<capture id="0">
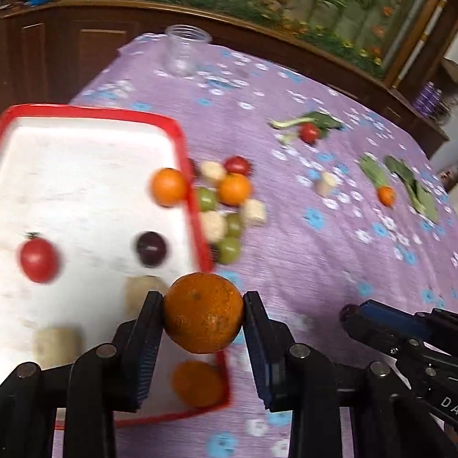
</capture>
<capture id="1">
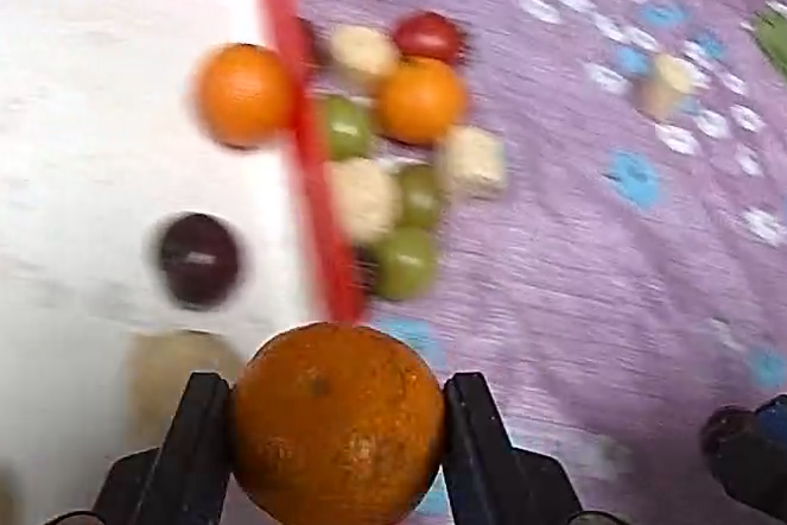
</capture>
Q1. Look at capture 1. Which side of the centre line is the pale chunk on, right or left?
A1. right

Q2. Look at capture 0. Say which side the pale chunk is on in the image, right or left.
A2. right

